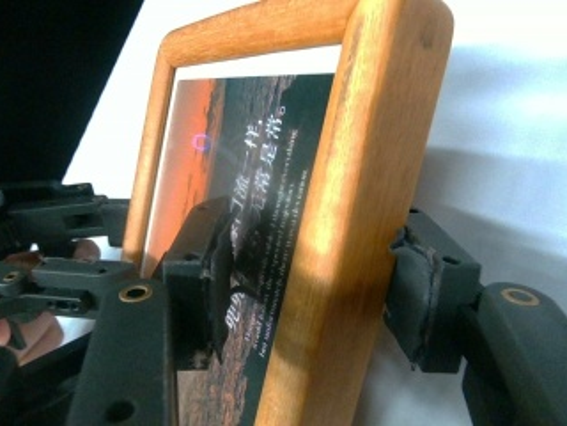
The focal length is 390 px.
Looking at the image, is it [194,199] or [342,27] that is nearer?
[342,27]

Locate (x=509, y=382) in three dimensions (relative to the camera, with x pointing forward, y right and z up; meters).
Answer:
(0.055, 0.031, -0.024)

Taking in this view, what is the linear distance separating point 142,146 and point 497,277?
13.7cm

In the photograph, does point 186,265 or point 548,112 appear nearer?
point 186,265

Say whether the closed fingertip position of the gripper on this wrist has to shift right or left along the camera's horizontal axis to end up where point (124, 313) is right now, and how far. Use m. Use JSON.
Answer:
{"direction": "left", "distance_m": 0.029}

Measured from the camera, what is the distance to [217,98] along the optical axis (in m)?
0.111

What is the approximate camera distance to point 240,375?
0.294 feet

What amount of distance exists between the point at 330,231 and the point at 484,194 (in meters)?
0.064

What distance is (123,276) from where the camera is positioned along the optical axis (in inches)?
5.53

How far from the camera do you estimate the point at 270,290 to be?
8.3 cm

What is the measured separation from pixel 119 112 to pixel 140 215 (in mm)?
280

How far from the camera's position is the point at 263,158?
0.090 meters

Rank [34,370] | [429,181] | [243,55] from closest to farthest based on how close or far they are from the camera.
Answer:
[34,370] → [243,55] → [429,181]

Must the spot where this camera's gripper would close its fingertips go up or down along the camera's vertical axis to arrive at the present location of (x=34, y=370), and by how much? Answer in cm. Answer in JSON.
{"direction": "down", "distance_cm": 1.9}

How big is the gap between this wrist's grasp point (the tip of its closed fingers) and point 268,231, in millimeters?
28

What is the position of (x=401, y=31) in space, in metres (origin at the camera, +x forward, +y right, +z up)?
(0.064, 0.019, 0.030)

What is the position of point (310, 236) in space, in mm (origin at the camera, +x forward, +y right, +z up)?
(70, 5, -4)

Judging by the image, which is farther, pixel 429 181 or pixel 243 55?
pixel 429 181

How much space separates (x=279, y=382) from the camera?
0.243ft

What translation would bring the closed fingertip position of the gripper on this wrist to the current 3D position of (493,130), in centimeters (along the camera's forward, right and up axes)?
(0.1, 5.7, 3.0)

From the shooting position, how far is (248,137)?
95 mm

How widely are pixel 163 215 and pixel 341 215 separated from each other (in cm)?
10.1

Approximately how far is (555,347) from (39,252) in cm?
21.6

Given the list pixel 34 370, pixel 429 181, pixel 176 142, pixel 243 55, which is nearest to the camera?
pixel 34 370

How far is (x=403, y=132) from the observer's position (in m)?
0.070

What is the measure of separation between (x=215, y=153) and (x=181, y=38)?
0.051 metres

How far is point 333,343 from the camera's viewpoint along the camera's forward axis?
0.073 meters
